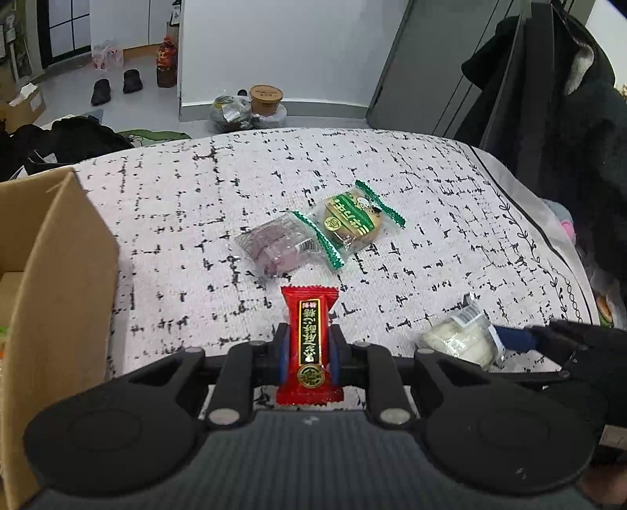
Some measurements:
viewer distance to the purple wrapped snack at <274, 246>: 21.0 cm
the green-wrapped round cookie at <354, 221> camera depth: 23.8 cm
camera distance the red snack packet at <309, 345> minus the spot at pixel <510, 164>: -22.2 cm
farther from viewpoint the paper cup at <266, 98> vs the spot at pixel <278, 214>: the paper cup at <266, 98>
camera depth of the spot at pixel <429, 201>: 28.2 cm
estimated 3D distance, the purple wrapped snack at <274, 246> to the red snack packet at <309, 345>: 9.2 cm
